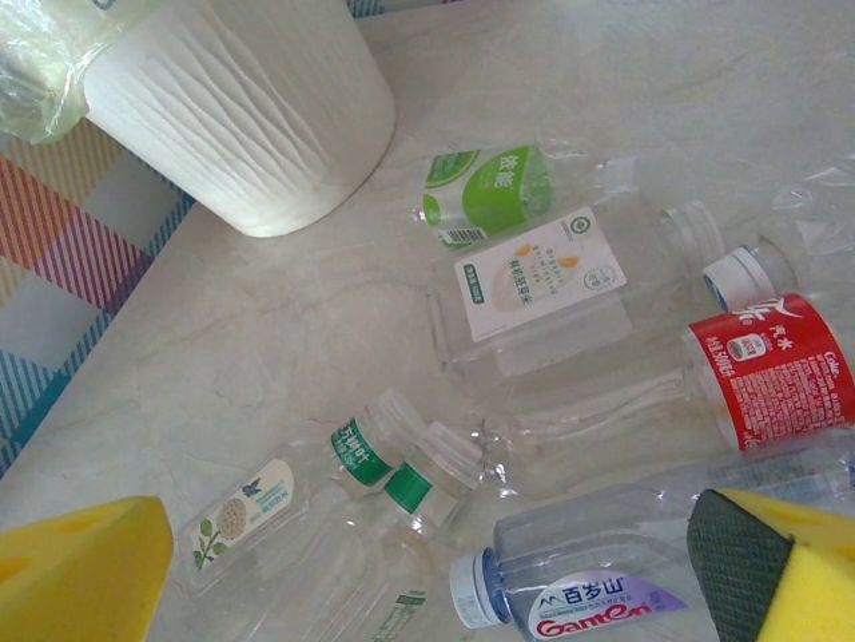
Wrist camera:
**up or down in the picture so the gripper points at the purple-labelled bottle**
down

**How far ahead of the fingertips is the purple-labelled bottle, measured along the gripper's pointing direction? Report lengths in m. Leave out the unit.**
0.073

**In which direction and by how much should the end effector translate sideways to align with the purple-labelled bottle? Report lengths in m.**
0.071 to the right

